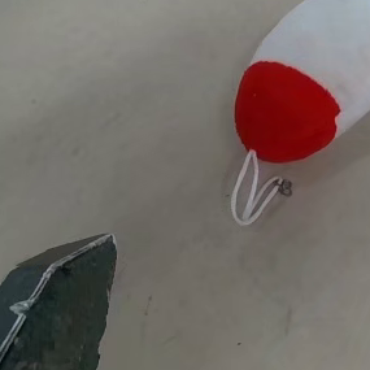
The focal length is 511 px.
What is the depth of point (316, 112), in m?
0.204
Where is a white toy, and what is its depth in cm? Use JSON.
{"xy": [343, 69], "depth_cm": 21.2}
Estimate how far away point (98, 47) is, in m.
0.252
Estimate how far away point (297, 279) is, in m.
0.194
